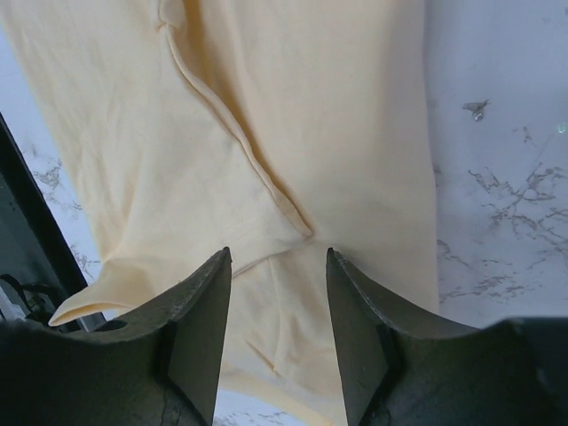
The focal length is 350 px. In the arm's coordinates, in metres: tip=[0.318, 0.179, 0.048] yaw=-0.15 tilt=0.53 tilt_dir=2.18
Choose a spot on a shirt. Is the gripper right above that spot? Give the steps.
Shirt: pixel (267, 133)
Going straight down, the gripper lands at: (295, 236)
Offset right in the picture ≈ -0.016 m
Offset up in the picture ≈ 0.047 m
Picture right, in the arm's axes = (cos(yaw), sin(yaw)) = (cos(-0.15), sin(-0.15)) = (0.989, -0.149)
Picture up, in the arm's axes = (-sin(yaw), cos(yaw)) = (0.149, 0.989)
Move = offset right · picture right + offset up · picture up = -0.016 · (0.989, -0.149) + 0.047 · (0.149, 0.989) = (-0.009, 0.049) m
Goal = tip + move = (0.318, 0.179) + (-0.009, 0.049) = (0.309, 0.228) m
Distance to move = √((-0.009)² + 0.049²) = 0.050 m
Lined up (within 0.02 m)? 0.050 ≥ 0.02, so no
